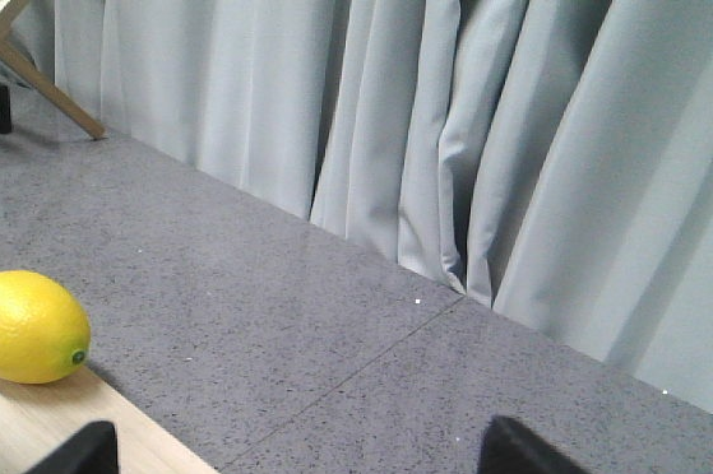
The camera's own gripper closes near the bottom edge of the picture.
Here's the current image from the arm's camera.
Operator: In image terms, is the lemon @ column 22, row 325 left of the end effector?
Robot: yes
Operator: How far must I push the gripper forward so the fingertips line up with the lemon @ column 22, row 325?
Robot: approx. 227 mm
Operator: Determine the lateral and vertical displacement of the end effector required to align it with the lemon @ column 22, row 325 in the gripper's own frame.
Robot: left 158 mm, down 70 mm
